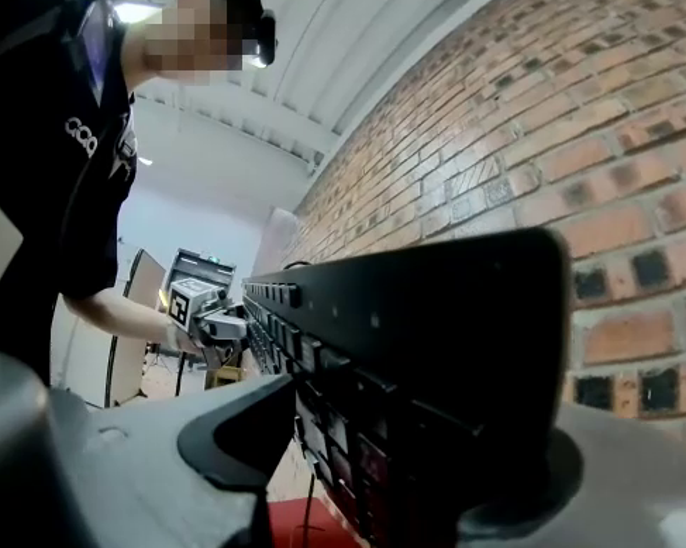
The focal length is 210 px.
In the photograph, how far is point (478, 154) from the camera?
34.5 cm

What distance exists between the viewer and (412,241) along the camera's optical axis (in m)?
0.460

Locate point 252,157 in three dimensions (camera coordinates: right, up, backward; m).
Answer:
(-0.904, 1.132, -1.888)

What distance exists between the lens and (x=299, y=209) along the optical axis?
194.5 centimetres

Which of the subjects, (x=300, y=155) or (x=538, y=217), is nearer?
(x=538, y=217)

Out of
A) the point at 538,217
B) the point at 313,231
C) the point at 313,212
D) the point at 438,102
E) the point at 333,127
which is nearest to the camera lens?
the point at 538,217

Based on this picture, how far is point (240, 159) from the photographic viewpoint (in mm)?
1860

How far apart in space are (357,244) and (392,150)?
1.198 feet

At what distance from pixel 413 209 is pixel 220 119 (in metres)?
2.243

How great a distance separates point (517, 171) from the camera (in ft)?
0.864

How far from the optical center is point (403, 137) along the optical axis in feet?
2.083

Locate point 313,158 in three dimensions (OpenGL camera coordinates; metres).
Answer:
(-0.317, 1.155, -1.994)

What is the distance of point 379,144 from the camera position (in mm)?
795

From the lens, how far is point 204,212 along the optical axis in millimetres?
4811

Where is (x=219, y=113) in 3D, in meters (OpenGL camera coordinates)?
(-1.199, 1.477, -1.601)

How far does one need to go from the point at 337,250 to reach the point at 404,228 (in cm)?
38.4

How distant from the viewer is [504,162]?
0.287 meters

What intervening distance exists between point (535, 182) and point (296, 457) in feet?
3.444

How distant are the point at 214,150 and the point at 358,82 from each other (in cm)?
146.1

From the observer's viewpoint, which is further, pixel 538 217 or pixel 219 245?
pixel 219 245

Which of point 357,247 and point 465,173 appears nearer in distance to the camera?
point 465,173

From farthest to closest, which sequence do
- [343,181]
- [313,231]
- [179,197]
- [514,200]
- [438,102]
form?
[179,197]
[313,231]
[343,181]
[438,102]
[514,200]

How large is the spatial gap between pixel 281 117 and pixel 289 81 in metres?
0.335
